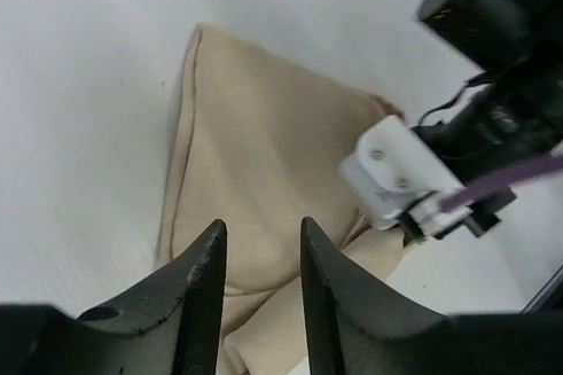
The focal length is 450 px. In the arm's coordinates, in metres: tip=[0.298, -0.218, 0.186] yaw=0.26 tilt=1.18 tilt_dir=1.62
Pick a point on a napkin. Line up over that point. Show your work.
Napkin: at (258, 157)
Where the gripper would land: (149, 257)
Gap right in the image ≈ 0.079 m
Gap up in the image ≈ 0.077 m
Image right, in the arm's axes = (cos(yaw), sin(yaw)) = (cos(0.26), sin(0.26)) = (0.966, 0.257)
Image up, in the arm's axes = (-sin(yaw), cos(yaw)) = (-0.257, 0.966)
Move = gap right × image right + gap up × image up = 0.079 × (0.966, 0.257) + 0.077 × (-0.257, 0.966) = (0.057, 0.095) m
Target = tip + move = (0.298, -0.218) + (0.057, 0.095) = (0.355, -0.123) m
Distance to move = √(0.057² + 0.095²) = 0.111 m
Lined up before the move (within 0.02 m)? 0.111 ≥ 0.02, so no
